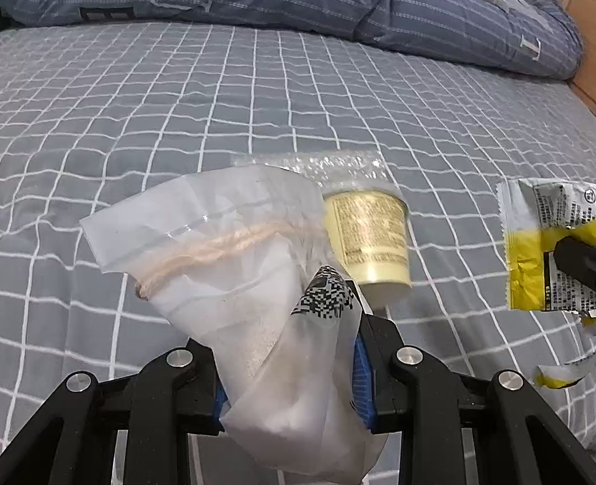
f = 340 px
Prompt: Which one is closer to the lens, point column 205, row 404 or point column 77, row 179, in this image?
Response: Checking point column 205, row 404 against point column 77, row 179, the one with less depth is point column 205, row 404.

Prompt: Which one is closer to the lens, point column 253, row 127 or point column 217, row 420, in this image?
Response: Checking point column 253, row 127 against point column 217, row 420, the one with less depth is point column 217, row 420.

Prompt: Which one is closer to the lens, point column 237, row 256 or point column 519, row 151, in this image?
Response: Checking point column 237, row 256 against point column 519, row 151, the one with less depth is point column 237, row 256.

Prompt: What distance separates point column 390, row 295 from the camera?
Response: Seen from the camera, point column 390, row 295 lies at a depth of 21.7 centimeters.

